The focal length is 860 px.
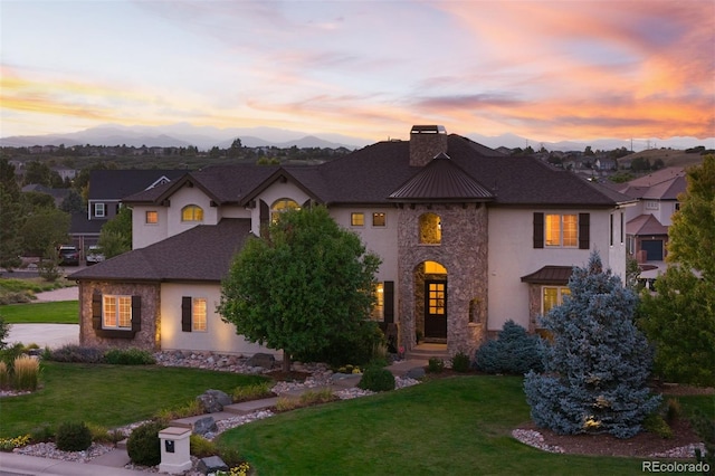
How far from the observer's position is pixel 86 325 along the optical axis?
34.1 meters

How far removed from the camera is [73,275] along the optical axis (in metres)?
34.1

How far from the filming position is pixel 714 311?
21328 mm

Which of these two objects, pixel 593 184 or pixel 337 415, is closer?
pixel 337 415

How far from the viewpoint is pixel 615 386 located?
74.1 feet

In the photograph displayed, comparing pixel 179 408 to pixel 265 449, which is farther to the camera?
pixel 179 408

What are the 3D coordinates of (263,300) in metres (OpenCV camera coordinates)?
(-3.15, 2.07, 28.59)

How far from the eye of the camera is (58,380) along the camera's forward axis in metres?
28.4

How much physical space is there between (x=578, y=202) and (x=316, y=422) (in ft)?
48.1

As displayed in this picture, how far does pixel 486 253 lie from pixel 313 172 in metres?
8.45

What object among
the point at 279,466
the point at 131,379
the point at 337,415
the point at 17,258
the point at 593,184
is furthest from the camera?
the point at 17,258

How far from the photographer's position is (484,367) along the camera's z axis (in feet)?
102

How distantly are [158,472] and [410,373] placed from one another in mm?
12169

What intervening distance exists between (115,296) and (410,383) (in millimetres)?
12630

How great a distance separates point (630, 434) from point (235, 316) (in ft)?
43.6

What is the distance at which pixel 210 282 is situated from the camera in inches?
1294

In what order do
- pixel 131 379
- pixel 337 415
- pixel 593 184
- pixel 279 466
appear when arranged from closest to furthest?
pixel 279 466, pixel 337 415, pixel 131 379, pixel 593 184

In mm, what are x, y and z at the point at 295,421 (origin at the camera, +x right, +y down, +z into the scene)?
(-1658, 4915, 22906)

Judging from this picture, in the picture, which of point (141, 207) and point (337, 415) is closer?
point (337, 415)

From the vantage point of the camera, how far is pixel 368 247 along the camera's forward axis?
116 ft

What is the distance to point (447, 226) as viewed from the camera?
3250cm

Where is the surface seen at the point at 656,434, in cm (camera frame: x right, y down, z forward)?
(779, 511, 2233)

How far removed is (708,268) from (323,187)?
57.7ft
